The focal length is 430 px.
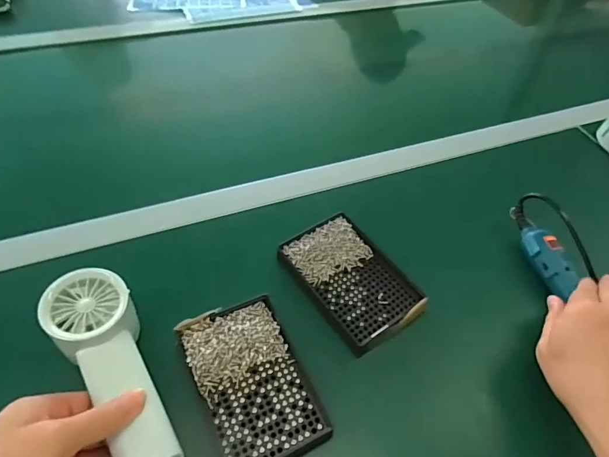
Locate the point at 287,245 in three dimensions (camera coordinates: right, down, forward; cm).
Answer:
(-1.7, 1.8, 45.1)

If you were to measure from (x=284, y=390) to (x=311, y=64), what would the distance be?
1.467 meters

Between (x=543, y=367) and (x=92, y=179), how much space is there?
48.21 inches

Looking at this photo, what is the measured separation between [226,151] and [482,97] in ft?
3.108

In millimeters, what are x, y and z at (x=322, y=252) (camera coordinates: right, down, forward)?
(19, 25, 450)

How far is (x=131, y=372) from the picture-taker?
350 millimetres

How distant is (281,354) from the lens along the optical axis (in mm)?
383

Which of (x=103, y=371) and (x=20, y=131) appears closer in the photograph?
(x=103, y=371)

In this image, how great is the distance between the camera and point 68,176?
46.21 inches

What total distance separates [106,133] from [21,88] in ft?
0.987

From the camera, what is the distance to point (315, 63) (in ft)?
5.312

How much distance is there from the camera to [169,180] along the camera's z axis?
149.4cm

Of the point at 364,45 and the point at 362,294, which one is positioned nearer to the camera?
the point at 362,294

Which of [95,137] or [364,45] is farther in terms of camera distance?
[364,45]

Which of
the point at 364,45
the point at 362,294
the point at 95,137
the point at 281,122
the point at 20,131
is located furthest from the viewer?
the point at 281,122

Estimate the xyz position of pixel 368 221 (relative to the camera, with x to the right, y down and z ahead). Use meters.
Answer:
(0.089, -0.010, 0.583)

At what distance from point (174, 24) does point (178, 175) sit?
29.70 inches

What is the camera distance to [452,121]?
1518 millimetres

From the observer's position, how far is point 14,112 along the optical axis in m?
0.925

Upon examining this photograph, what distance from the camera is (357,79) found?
5.249 ft

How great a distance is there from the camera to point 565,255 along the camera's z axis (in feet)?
1.426

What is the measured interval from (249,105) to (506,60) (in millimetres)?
918

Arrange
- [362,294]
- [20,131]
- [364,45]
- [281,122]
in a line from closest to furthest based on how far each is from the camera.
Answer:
[362,294] < [20,131] < [364,45] < [281,122]
